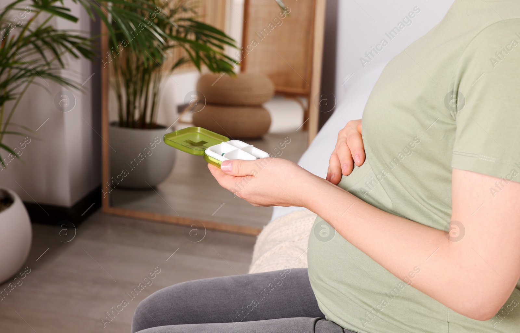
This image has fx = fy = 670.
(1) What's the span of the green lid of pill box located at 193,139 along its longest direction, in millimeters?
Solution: Estimated 82 mm.
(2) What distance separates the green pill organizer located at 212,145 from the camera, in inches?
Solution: Estimated at 32.2 in.
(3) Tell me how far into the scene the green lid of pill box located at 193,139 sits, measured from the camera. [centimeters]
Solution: Its depth is about 83.7 cm.
